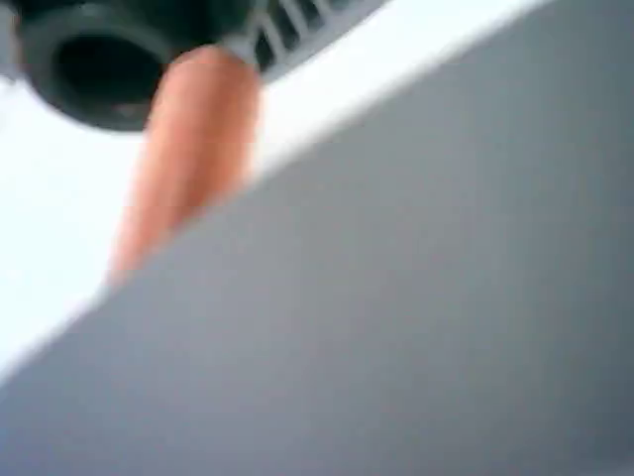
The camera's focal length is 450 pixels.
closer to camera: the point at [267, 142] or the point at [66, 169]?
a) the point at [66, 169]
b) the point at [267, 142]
b
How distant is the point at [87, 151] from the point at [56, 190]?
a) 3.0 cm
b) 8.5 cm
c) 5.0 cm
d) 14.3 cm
c
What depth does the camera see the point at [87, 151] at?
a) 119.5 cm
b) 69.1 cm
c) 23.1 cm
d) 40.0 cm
d
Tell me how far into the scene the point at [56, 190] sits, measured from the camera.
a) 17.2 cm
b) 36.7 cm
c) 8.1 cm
b
